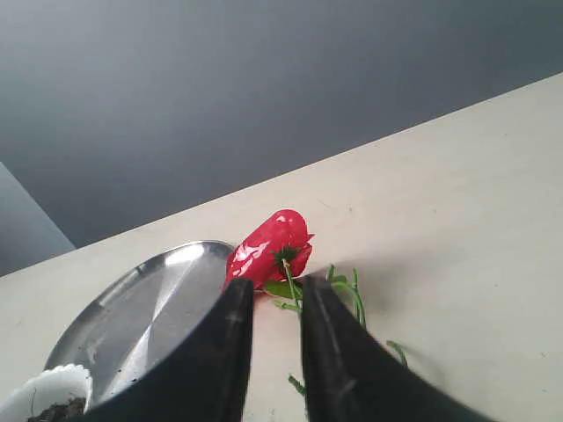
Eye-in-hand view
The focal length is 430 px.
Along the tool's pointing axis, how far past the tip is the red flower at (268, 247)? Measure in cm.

about 24.4 centimetres

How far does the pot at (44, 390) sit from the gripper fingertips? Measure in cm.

about 34.4 centimetres

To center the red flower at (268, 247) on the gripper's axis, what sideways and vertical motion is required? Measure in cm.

left 0.7 centimetres, down 10.9 centimetres

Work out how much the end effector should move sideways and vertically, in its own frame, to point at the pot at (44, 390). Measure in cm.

left 19.6 centimetres, down 21.2 centimetres

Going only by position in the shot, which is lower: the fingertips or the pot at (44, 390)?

the pot at (44, 390)

